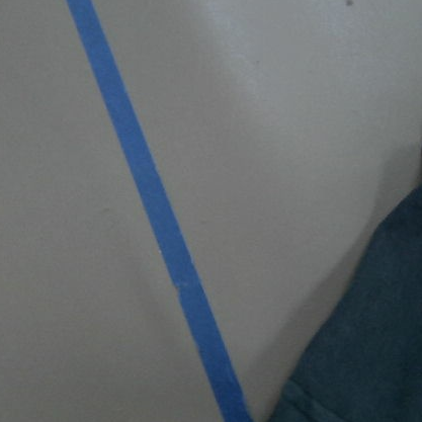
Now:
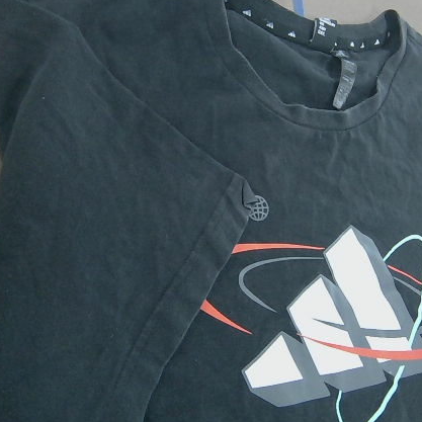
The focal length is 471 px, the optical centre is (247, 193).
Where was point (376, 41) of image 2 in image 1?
out of view
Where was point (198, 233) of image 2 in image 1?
out of view
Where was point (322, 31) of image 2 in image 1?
out of view
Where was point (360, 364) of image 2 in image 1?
out of view
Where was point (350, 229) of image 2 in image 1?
out of view
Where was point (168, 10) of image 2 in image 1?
out of view
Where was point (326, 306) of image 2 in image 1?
out of view
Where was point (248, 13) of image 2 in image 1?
out of view
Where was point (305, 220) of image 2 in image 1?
out of view
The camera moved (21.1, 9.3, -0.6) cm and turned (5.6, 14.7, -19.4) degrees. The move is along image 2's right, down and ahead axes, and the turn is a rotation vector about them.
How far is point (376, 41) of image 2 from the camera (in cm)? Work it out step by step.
In image 1: out of view, so can't triangulate
Estimated depth ≈ 42.4 cm
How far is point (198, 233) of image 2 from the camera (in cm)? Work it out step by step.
In image 1: out of view, so can't triangulate
Estimated depth ≈ 29.4 cm
